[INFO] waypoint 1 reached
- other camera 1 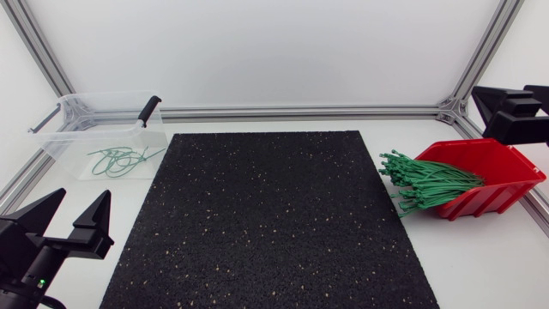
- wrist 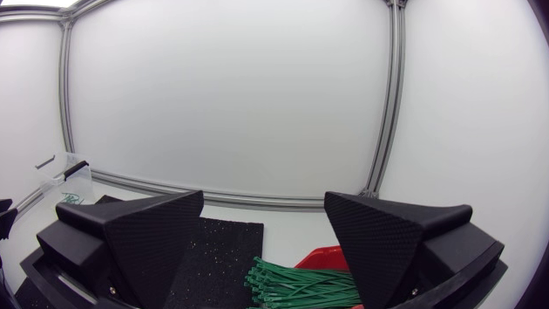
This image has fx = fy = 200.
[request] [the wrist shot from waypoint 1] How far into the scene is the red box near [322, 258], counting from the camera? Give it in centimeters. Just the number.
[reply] 33.7
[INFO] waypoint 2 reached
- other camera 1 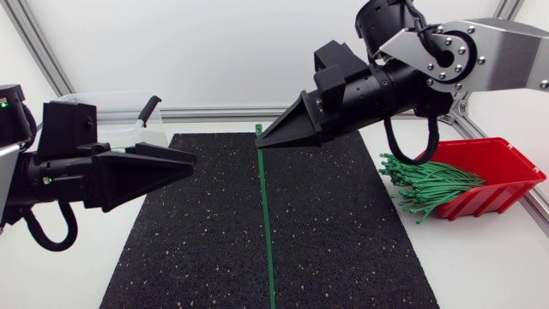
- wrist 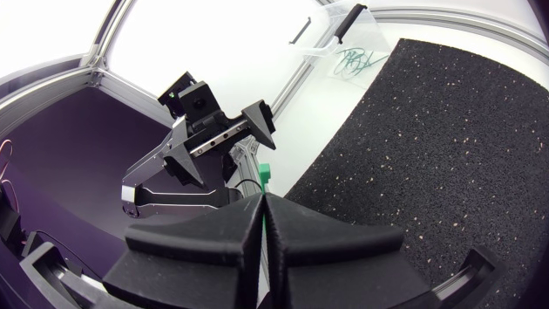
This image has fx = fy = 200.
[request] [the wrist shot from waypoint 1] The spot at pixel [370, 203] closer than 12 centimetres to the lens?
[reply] Yes.
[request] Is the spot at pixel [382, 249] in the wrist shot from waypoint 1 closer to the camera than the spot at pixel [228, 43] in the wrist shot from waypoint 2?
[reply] Yes.
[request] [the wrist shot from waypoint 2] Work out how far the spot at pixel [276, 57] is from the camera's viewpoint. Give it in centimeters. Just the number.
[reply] 70.5
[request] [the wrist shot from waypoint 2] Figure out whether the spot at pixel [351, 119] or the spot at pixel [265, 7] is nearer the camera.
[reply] spot at pixel [351, 119]
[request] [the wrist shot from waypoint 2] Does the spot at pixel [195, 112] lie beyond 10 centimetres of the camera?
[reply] Yes.
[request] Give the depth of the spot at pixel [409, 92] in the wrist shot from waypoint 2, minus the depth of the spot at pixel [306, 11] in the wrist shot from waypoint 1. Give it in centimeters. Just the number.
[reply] -12.8
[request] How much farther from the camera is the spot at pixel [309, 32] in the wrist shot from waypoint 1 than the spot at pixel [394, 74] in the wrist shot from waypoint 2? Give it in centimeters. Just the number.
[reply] 10.8
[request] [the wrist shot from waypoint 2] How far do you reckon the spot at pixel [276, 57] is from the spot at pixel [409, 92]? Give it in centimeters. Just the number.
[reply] 52.6
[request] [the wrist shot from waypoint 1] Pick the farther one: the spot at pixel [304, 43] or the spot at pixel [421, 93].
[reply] spot at pixel [304, 43]
